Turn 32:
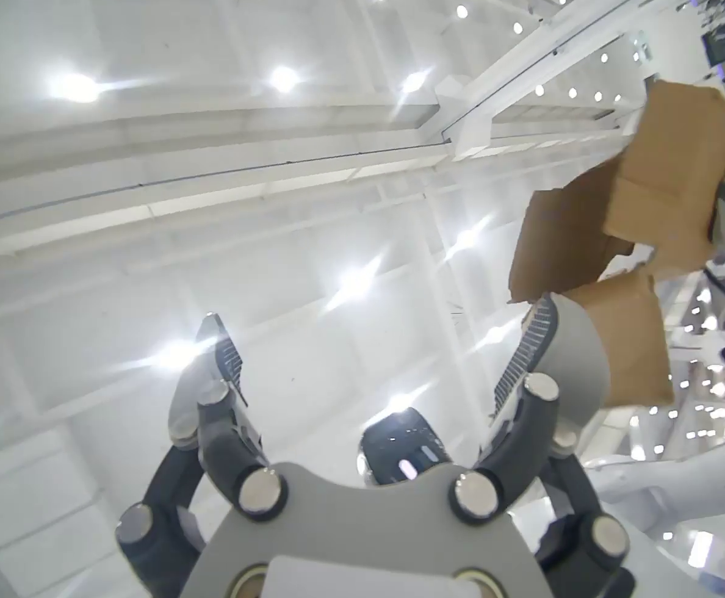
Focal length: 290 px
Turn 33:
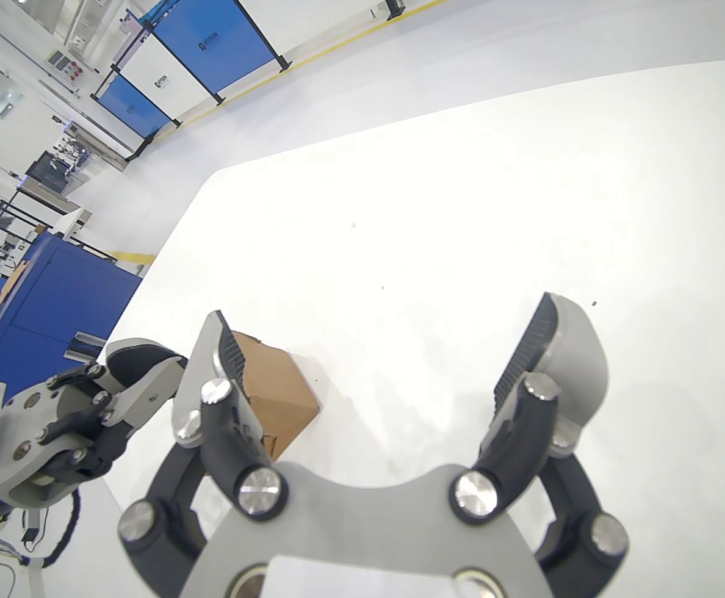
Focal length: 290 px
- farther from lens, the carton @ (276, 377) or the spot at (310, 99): the spot at (310, 99)
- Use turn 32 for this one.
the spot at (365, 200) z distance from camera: 373 centimetres
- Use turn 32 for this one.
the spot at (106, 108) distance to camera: 226 centimetres
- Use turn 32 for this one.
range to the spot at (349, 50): 321 centimetres
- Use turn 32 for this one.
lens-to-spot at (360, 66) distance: 328 centimetres
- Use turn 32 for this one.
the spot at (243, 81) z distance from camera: 269 centimetres
